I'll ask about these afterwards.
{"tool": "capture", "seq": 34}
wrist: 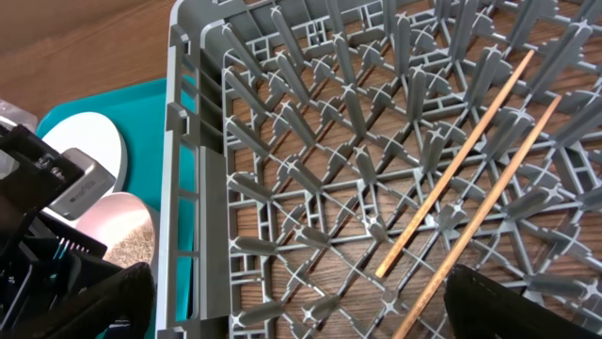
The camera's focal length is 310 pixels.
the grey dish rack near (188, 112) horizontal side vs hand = left
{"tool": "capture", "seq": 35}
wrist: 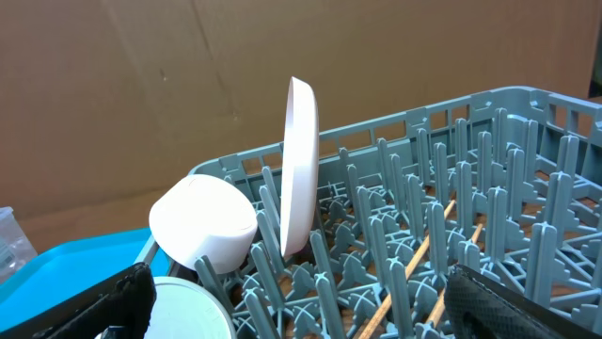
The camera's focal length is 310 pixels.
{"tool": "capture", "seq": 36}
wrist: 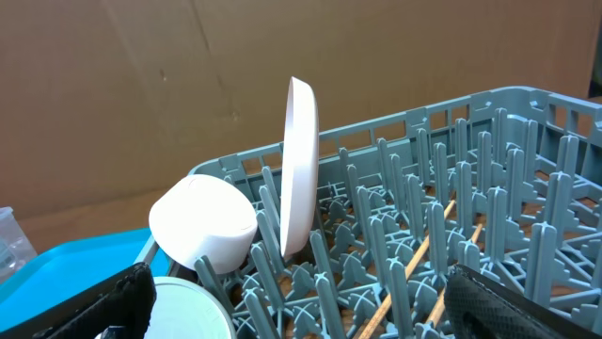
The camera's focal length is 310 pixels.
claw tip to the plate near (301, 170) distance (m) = 0.150
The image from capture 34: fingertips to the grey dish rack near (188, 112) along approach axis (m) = 0.227
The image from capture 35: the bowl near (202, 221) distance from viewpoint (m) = 0.310
